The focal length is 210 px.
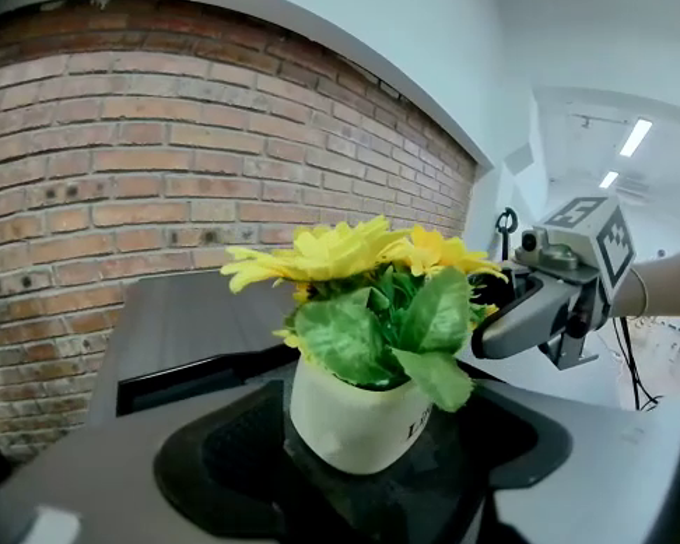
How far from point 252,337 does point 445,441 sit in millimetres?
259

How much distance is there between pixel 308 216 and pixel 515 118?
152.9 cm

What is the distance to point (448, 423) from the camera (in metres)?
0.152

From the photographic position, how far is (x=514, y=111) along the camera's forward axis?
934 millimetres

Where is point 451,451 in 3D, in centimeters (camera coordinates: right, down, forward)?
(8.7, 15.0, 12.5)

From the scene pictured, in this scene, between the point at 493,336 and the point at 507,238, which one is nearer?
the point at 493,336

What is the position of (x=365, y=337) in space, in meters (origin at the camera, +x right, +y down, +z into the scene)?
(0.013, 0.035, 0.107)

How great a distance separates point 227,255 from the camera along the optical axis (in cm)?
53.7

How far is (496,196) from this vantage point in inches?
45.51

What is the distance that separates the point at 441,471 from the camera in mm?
110

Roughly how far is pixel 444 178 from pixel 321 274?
119.8cm

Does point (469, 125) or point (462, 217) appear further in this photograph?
point (462, 217)

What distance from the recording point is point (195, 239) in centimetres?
48.1

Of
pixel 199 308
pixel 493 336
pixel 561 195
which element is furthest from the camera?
pixel 561 195

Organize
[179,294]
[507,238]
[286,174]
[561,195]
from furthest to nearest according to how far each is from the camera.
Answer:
1. [561,195]
2. [507,238]
3. [286,174]
4. [179,294]

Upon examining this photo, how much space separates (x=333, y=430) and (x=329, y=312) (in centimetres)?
7.2

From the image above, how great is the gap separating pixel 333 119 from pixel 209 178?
40.2cm

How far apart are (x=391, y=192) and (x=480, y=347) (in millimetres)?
821

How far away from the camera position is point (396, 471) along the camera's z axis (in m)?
0.112

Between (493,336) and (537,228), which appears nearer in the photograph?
(493,336)

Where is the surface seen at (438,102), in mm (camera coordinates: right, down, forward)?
(355, -669, 644)

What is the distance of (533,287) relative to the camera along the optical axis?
0.131m

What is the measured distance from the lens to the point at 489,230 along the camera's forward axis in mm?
1217
